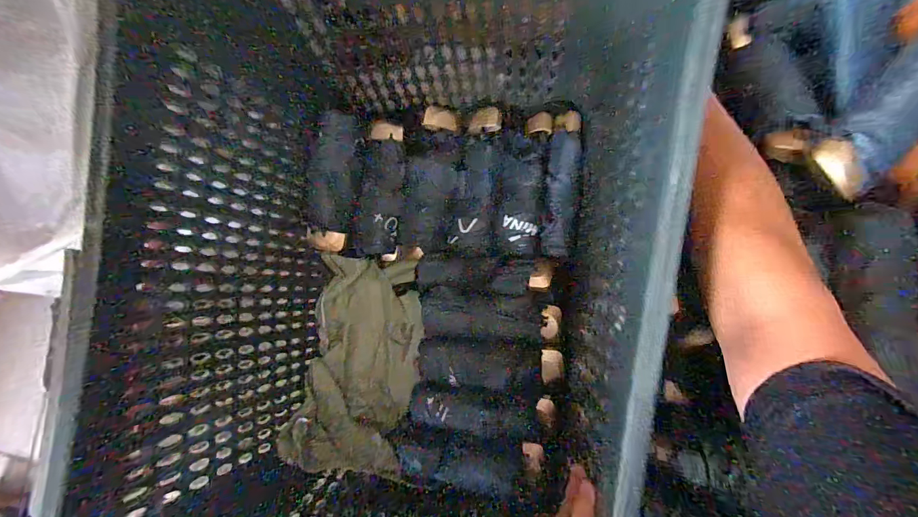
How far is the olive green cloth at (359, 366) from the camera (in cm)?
53.7
